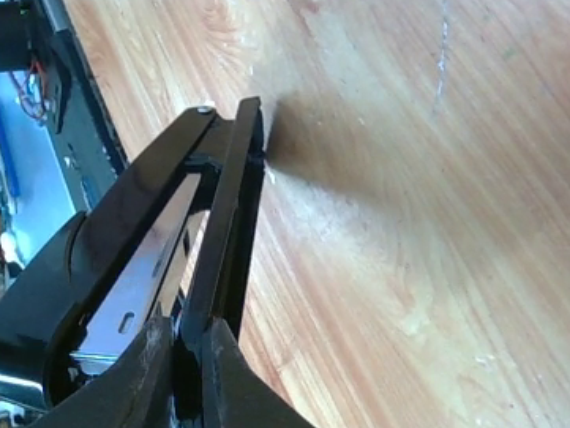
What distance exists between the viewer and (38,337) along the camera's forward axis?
14.4 cm

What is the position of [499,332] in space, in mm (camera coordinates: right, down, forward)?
(60, 34, 179)

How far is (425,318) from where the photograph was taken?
0.665 feet

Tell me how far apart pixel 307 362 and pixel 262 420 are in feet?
0.619

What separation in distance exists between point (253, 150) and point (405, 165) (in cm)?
5.9

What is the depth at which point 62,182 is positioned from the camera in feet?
1.981

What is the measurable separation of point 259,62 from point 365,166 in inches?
2.97

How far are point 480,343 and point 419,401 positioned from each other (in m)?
0.039

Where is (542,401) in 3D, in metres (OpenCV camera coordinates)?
(0.069, 0.051, 0.170)

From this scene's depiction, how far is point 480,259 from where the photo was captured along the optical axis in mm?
180

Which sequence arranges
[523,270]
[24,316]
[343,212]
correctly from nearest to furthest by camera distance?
[24,316], [523,270], [343,212]

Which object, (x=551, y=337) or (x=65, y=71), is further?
(x=65, y=71)

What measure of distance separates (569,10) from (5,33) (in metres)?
0.511

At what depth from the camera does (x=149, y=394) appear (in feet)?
0.305

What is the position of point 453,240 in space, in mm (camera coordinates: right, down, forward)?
(49, 8, 188)

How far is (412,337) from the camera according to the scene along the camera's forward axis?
8.23 inches

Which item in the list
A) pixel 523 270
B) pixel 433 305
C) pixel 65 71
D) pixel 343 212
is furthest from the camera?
pixel 65 71

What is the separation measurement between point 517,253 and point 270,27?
0.441 ft

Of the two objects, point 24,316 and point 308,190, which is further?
point 308,190

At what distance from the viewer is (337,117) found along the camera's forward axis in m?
0.224

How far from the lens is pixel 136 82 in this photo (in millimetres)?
385

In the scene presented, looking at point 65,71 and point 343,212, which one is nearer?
point 343,212

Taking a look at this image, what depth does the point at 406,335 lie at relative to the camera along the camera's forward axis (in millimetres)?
211
